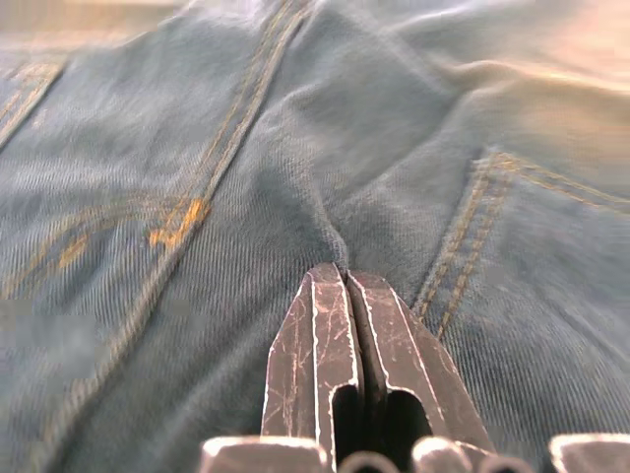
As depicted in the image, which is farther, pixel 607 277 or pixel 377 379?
pixel 607 277

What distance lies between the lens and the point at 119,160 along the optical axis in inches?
4.96

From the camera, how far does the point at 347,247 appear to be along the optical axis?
0.355 feet

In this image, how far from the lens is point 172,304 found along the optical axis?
3.96 inches

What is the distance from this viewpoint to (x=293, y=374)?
0.059m

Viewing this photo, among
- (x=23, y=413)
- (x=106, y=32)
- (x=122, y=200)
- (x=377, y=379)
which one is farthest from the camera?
(x=106, y=32)

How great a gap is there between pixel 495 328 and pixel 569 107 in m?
0.095

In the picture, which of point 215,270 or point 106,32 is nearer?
point 215,270

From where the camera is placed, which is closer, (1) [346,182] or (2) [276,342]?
(2) [276,342]

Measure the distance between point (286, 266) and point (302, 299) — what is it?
3.1 centimetres

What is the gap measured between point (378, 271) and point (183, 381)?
0.056 meters

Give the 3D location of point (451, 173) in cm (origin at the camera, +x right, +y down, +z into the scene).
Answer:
(4.4, -2.0, 12.5)

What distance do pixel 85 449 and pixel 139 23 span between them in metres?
0.162

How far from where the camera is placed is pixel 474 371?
9.2 cm

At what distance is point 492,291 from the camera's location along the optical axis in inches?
4.08

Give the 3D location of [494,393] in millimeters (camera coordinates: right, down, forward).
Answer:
(42, 36, 90)

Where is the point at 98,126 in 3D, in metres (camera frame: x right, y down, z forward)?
(-0.076, -0.039, 0.134)

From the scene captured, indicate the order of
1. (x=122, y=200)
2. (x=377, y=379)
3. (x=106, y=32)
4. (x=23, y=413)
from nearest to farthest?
(x=377, y=379) → (x=23, y=413) → (x=122, y=200) → (x=106, y=32)

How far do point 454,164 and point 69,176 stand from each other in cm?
12.4

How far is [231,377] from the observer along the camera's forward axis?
0.294 ft

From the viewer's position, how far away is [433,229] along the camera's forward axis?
113 mm

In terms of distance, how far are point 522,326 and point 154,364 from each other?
0.301ft

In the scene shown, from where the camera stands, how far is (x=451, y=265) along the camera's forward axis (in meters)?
0.107
